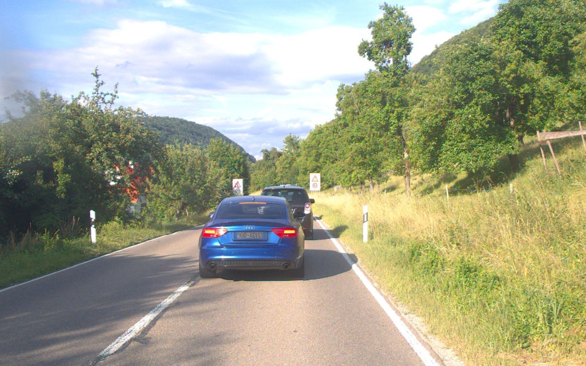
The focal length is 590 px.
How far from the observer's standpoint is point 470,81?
2350cm

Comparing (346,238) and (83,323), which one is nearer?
(83,323)

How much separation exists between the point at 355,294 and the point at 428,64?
17.7 metres

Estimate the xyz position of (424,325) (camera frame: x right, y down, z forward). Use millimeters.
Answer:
(1549, 1599, 6905)

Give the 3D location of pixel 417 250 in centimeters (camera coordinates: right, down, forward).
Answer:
(242, 124, 1135)

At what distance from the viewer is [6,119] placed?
79.5 ft

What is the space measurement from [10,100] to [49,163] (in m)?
8.43

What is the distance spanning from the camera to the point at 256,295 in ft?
28.4

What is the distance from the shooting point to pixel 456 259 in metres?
9.75

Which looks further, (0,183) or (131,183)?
(131,183)

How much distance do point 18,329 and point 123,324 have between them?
3.80 feet

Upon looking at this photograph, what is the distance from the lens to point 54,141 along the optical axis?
65.5ft

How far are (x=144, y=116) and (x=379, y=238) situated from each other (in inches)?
614

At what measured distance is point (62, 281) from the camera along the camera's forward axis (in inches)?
411

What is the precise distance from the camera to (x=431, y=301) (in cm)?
766

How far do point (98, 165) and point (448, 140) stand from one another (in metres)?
15.3

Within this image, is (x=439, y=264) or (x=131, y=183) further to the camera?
(x=131, y=183)

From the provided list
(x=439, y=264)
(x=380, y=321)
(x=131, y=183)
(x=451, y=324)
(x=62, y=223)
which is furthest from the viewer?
(x=131, y=183)

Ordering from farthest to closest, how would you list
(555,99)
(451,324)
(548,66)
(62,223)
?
(548,66) > (555,99) > (62,223) > (451,324)

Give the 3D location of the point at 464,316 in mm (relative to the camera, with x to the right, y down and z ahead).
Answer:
(1989, 1474, 6786)

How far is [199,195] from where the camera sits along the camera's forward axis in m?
48.0

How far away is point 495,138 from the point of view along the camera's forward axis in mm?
25118

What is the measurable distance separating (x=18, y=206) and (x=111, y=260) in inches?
333
